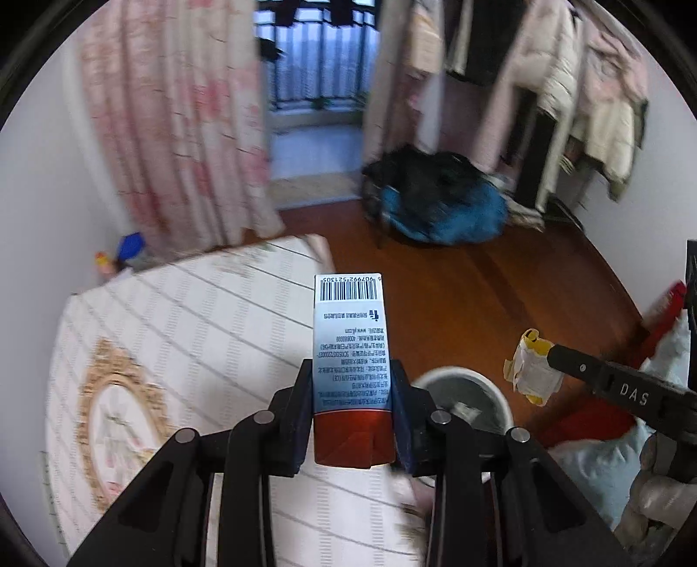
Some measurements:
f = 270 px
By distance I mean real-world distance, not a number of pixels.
dist the spot at (245, 411) to the spot at (363, 346): 0.237 m
which farther the spot at (400, 200) vs the spot at (363, 346): the spot at (400, 200)
the spot at (332, 104) to the spot at (412, 273) depth separation: 1.044 m
estimated depth of the spot at (150, 186): 0.667 m
depth reading for the spot at (448, 268): 1.056 m
the spot at (245, 411) range from camera: 0.280 m
line length the spot at (150, 186) to the spot at (412, 273): 1.034 m
